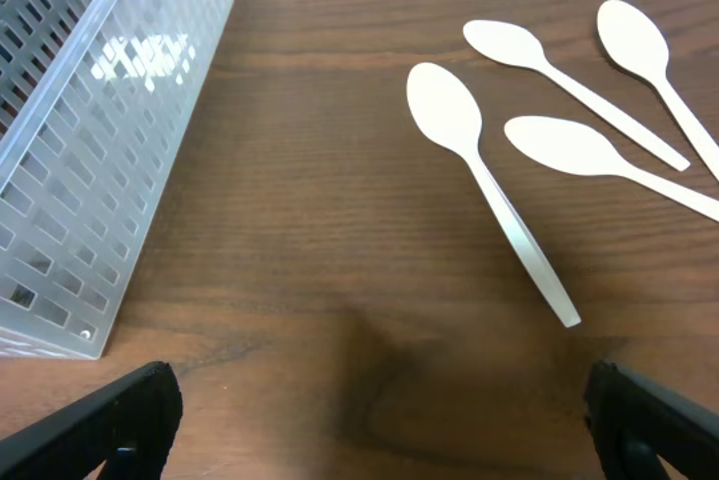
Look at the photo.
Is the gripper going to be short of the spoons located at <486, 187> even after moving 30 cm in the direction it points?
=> No
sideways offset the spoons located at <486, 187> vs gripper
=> Right: 5.9 cm
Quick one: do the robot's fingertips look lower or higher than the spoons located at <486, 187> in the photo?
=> Lower
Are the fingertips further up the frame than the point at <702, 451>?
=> Yes
